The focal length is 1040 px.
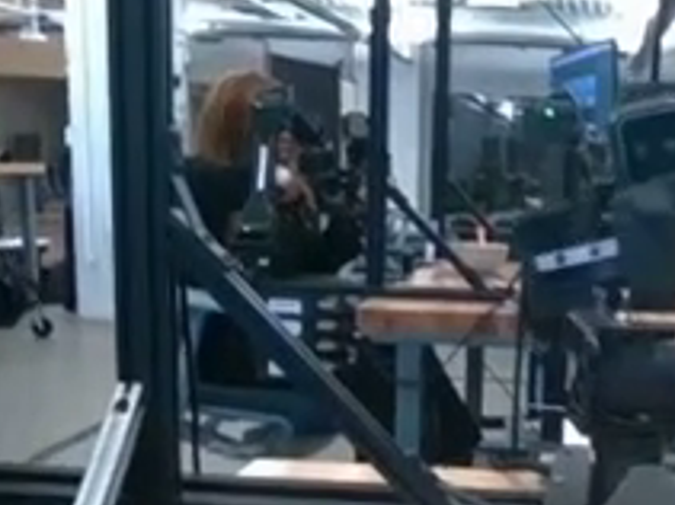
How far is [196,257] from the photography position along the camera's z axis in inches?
33.05

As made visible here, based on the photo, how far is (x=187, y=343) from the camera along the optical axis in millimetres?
863

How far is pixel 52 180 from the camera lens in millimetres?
5305

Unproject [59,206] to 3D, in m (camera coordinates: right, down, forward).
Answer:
(-1.262, -0.199, 5.324)

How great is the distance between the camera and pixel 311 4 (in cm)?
509.4

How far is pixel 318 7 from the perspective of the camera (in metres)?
5.104

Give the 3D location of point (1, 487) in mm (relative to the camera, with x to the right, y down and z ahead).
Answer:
(-264, 192, 897)

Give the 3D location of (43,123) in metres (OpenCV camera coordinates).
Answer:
(-1.327, -0.587, 5.356)

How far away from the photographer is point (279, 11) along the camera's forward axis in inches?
201.35

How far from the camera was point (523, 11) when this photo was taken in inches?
194.90

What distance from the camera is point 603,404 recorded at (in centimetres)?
71.3

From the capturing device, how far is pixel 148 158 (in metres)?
0.822
